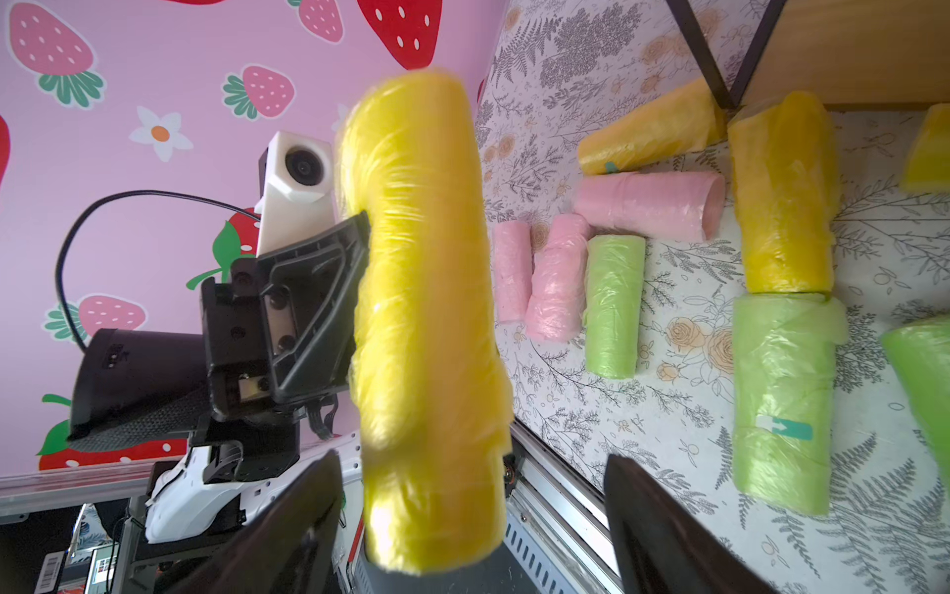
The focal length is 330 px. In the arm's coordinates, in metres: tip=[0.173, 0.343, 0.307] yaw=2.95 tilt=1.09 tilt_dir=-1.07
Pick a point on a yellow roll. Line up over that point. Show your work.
Yellow roll: at (430, 386)
Spot straight below the gripper: (733, 431)
Gap right in the image ≈ -0.002 m
Gap up in the image ≈ 0.024 m
Image right, in the arm's axes = (cos(yaw), sin(yaw)) = (cos(2.95), sin(2.95)) = (-0.982, 0.190)
Image up, in the arm's axes = (-sin(yaw), cos(yaw)) = (-0.190, -0.982)
Move = gap right * image right + gap up * image up = -0.002 * (-0.982, 0.190) + 0.024 * (-0.190, -0.982) = (-0.003, -0.024) m
New position = tip + move = (0.173, 0.343) + (-0.003, -0.024) = (0.170, 0.319) m
Distance to move = sqrt((-0.003)^2 + (-0.024)^2) = 0.024 m
Lined up already (within 0.02 m)? 0.024 >= 0.02, so no
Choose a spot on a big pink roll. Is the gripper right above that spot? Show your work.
Big pink roll: at (671, 205)
Spot straight below the gripper: (733, 431)
Gap right in the image ≈ -0.013 m
Gap up in the image ≈ 0.181 m
Image right, in the arm's axes = (cos(yaw), sin(yaw)) = (cos(2.95), sin(2.95)) = (-0.982, 0.190)
Image up, in the arm's axes = (-sin(yaw), cos(yaw)) = (-0.190, -0.982)
Move = gap right * image right + gap up * image up = -0.013 * (-0.982, 0.190) + 0.181 * (-0.190, -0.982) = (-0.022, -0.180) m
New position = tip + move = (0.173, 0.343) + (-0.022, -0.180) = (0.151, 0.163) m
Distance to move = sqrt((-0.022)^2 + (-0.180)^2) = 0.181 m
Lined up (within 0.02 m)? 0.181 >= 0.02, so no
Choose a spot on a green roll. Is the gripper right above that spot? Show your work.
Green roll: at (789, 330)
Spot straight below the gripper: (733, 431)
Gap right in the image ≈ 0.044 m
Gap up in the image ≈ 0.066 m
Image right, in the arm's axes = (cos(yaw), sin(yaw)) = (cos(2.95), sin(2.95)) = (-0.982, 0.190)
Image up, in the arm's axes = (-sin(yaw), cos(yaw)) = (-0.190, -0.982)
Move = gap right * image right + gap up * image up = 0.044 * (-0.982, 0.190) + 0.066 * (-0.190, -0.982) = (-0.056, -0.056) m
New position = tip + move = (0.173, 0.343) + (-0.056, -0.056) = (0.117, 0.287) m
Distance to move = sqrt((-0.056)^2 + (-0.056)^2) = 0.079 m
Lined up (within 0.02 m)? 0.079 >= 0.02, so no
